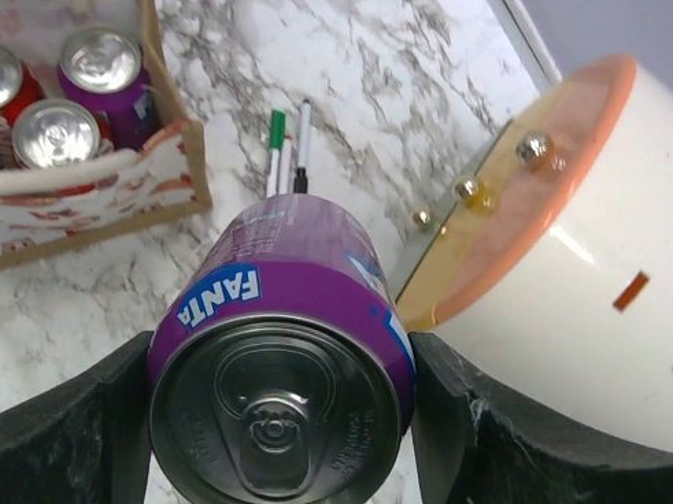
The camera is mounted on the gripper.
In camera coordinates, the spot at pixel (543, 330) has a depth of 11 inches.
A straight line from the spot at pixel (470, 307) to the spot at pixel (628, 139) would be 5 inches long.
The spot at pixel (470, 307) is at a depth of 12 inches.
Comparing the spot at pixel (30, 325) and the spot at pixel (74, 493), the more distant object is the spot at pixel (30, 325).
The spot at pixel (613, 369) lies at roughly 11 inches from the camera.
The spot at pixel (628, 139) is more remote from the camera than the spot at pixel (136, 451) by 7 inches.
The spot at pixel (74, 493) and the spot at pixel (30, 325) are 16 inches apart.
